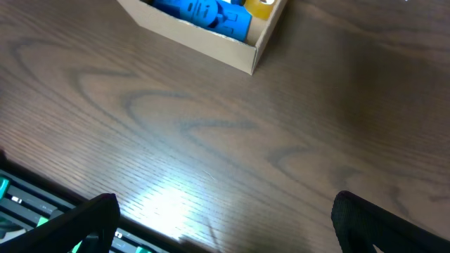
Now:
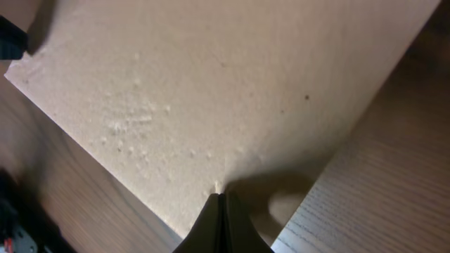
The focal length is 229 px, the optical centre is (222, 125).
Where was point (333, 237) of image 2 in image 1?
[251, 98]
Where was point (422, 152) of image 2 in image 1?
[288, 48]
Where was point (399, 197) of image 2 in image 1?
[280, 70]
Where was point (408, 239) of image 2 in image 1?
[285, 91]
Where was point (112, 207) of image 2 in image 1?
[80, 114]
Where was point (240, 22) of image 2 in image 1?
out of view
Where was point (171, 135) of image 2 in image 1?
out of view
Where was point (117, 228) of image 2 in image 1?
[85, 131]
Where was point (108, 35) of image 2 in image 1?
out of view
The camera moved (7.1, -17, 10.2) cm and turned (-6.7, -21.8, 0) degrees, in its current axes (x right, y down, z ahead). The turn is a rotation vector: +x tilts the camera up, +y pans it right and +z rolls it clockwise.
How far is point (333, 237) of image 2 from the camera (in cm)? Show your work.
Same point in image 1: (251, 98)
Lens distortion: small
Corrected for the turn = (251, 98) rotated by (6.7, 21.8, 0) degrees = (351, 64)
Parallax in y = 64 - 237 = -173 px
Pixels from centre = 64 - 125 = -61 px
Depth = (focal length * move down - pixels from centre * move ahead) / parallax = (229 * (-17) - (-61) * 10.2) / (-173) = (-3893 - (-622.2)) / (-173) = -3270.8 / (-173) = 18.9 cm
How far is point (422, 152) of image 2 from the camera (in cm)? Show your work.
Same point in image 1: (288, 48)
Lens distortion: small
Corrected for the turn = (288, 48) rotated by (6.7, 21.8, 0) degrees = (408, -5)
Parallax in y = -5 - 152 = -157 px
Pixels from centre = -5 - 125 = -130 px
Depth = (focal length * move down - pixels from centre * move ahead) / parallax = (229 * (-17) - (-130) * 10.2) / (-157) = (-3893 - (-1326)) / (-157) = -2567 / (-157) = 16.4 cm
